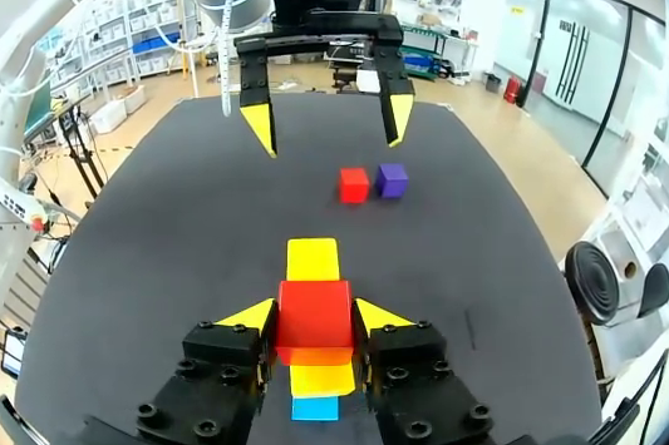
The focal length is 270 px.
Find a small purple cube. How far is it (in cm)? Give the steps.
Pixel: (393, 178)
Edge pixels: (391, 164), (391, 197)
Size in pixels = 197 - 164 = 33 px
True size ≈ 4.1 cm
Distance from the camera = focal length · true size / size in pixels = 270 · 4.1 / 33 = 33.5 cm
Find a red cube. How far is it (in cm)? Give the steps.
Pixel: (354, 181)
Edge pixels: (354, 168), (354, 203)
Size in pixels = 203 - 168 = 35 px
True size ≈ 4.2 cm
Distance from the camera = focal length · true size / size in pixels = 270 · 4.2 / 35 = 32.4 cm
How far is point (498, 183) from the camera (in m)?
0.365
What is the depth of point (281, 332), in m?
0.089
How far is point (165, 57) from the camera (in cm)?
313.4
